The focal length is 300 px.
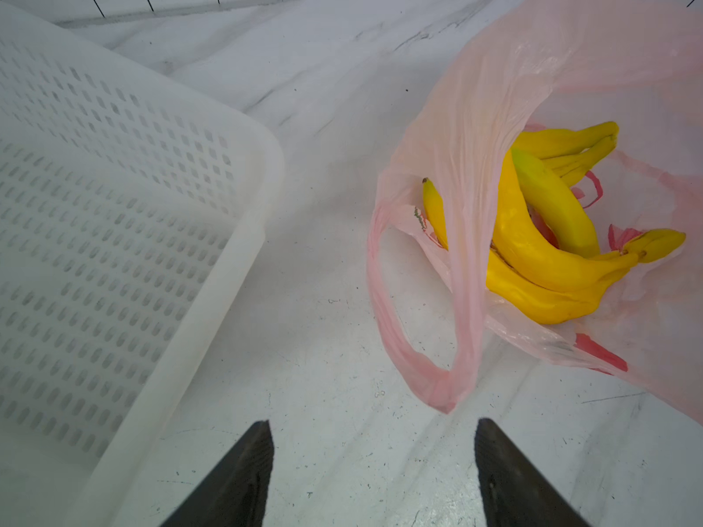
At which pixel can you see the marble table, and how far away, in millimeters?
(315, 114), 324 millimeters

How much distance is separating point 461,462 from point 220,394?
0.20 metres

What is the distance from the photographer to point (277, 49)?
0.34 m

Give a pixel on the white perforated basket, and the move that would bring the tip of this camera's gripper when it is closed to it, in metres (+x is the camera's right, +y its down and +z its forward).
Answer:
(64,228), offset (-0.239, -0.078, 0.156)

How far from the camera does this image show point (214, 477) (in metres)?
0.07

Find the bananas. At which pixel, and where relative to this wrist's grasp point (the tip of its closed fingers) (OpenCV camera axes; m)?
(538, 255), offset (0.153, -0.057, 0.147)

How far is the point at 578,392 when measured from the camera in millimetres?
264

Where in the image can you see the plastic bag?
[475, 114]

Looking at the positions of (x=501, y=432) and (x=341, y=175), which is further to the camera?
(x=341, y=175)

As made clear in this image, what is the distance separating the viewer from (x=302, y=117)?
320 mm

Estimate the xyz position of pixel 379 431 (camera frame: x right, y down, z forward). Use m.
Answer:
(0.023, 0.126, 0.234)

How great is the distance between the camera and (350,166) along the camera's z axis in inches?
12.18

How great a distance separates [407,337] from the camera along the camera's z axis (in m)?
0.26

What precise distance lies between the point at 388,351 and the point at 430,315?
5.1cm

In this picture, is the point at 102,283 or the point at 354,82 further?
the point at 354,82

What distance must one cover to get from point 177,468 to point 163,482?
0.036 ft

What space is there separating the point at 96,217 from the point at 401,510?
331 mm

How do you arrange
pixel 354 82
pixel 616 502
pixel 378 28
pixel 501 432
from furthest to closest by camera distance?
pixel 378 28, pixel 354 82, pixel 616 502, pixel 501 432

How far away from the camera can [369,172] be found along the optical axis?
310mm

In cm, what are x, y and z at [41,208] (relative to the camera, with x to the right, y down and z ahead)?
(-25.5, -4.2, 25.4)

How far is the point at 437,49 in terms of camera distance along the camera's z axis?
14.98 inches
